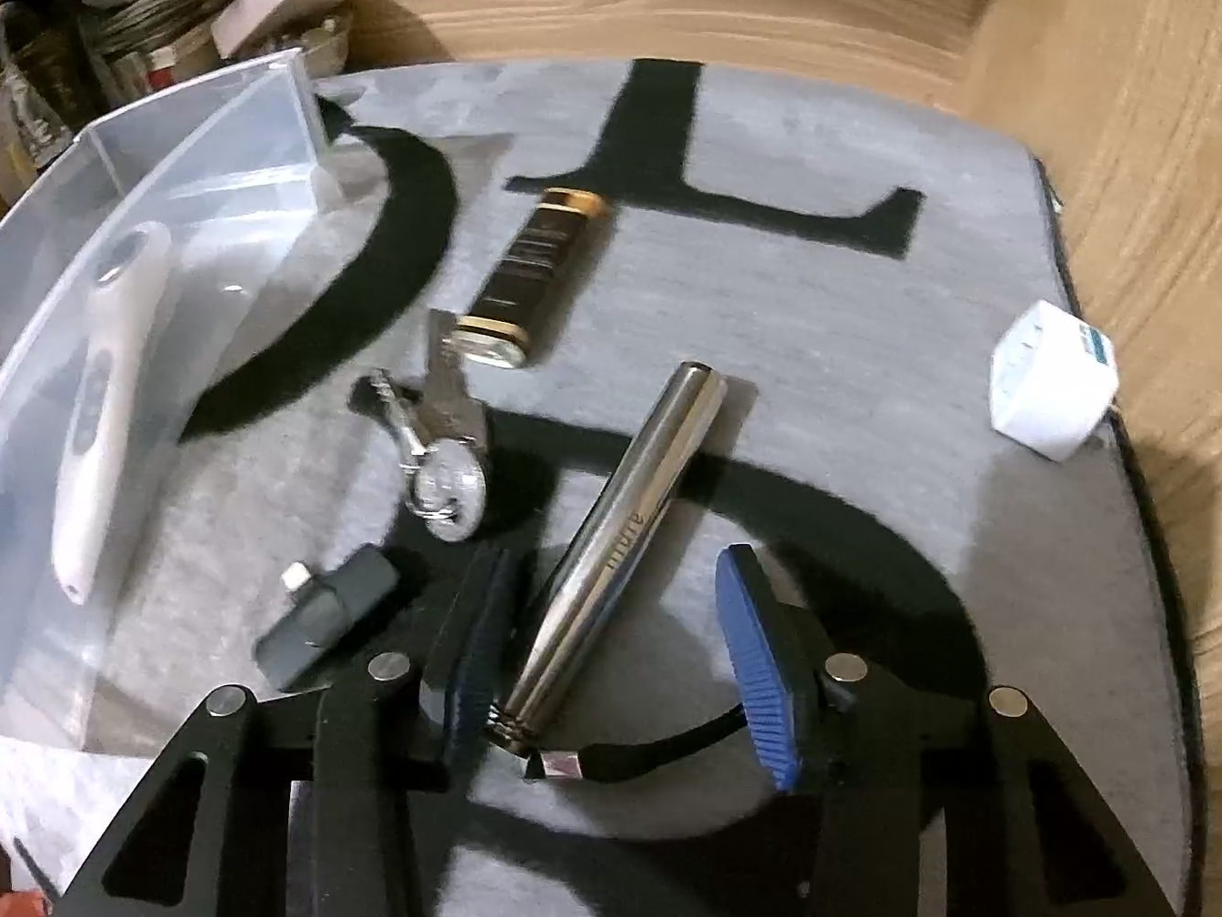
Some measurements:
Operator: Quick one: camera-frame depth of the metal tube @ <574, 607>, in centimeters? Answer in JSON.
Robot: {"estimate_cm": 11.3}
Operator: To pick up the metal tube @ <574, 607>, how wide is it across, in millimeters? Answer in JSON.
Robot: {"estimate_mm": 14}
